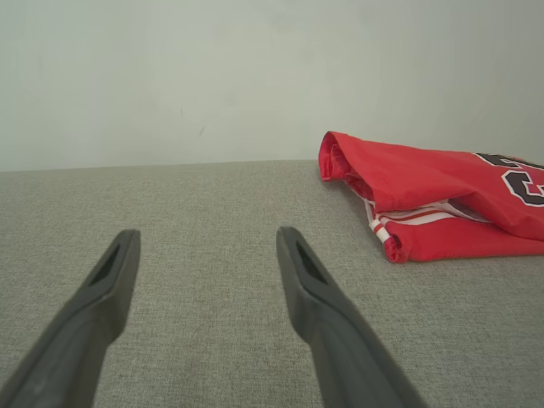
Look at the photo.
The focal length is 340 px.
Seen from the camera, the spot at <279, 118> lies at a depth of 23.3 in.
Seen from the camera, the jersey at <465, 203> lies at a depth of 11.2 in.
Seen from the camera, the spot at <528, 103> lies at a depth of 23.4 in.
Seen from the camera, the spot at <364, 200> lies at a depth of 13.3 in.
Seen from the camera, the spot at <496, 65> lies at a depth of 22.5 in.
Seen from the camera, the spot at <471, 341> lies at a depth of 8.2 in.
The vector from the jersey at <465, 203> to the spot at <293, 261> has a length of 9.3 in.
The distance from the camera to the spot at <293, 261> is 3.8 in.
